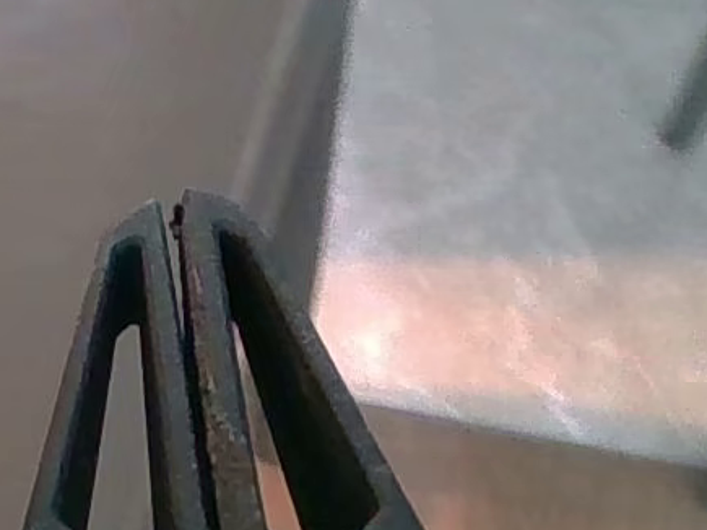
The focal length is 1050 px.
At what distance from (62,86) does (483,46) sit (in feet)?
3.336

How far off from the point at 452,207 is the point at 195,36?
0.792 meters

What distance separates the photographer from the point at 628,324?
1.091 m

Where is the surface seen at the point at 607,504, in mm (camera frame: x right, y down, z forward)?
(208, 205, 967)

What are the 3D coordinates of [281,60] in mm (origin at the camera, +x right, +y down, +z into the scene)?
(-27, -73, 382)

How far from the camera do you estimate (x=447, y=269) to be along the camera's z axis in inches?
43.60

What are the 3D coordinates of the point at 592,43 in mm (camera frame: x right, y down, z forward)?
(273, -265, 1349)

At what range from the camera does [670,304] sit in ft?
3.646

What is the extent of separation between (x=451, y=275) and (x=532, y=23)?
420mm

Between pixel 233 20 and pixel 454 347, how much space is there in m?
0.691

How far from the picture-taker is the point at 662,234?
3.826 feet

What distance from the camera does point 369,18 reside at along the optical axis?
134.3cm

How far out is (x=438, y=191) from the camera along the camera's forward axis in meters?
1.174

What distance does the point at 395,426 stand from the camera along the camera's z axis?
98.7 centimetres

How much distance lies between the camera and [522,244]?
1140 mm

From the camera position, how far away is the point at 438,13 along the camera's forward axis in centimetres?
136.2

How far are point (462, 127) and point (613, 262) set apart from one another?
0.228 m
